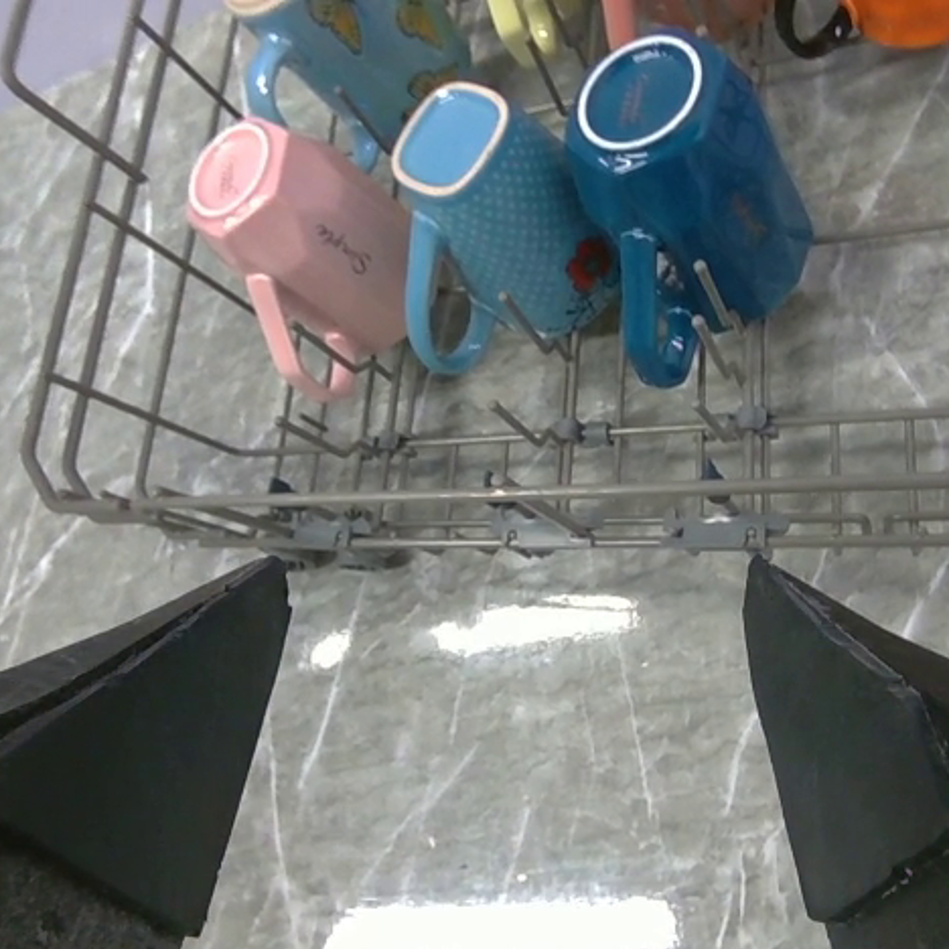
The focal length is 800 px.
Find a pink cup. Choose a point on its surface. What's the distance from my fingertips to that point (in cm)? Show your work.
Where the fingertips would meet: pixel (510, 581), depth ≈ 14.9 cm
Pink cup: pixel (313, 234), depth ≈ 35.6 cm
Ahead = object depth - fingertip depth = 35.6 - 14.9 = 20.7 cm
Right of the fingertips ≈ -9.6 cm
Down from the fingertips ≈ -13.0 cm
Total distance = √(ahead² + right² + down²) = √(20.7² + (-9.6)² + (-13.0)²) = 26.3 cm
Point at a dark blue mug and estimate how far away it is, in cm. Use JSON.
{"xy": [678, 167], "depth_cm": 27.5}
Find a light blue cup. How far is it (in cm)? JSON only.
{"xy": [485, 177], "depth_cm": 31.2}
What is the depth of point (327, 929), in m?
0.404
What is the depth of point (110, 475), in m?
0.543
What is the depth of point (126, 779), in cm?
9.4
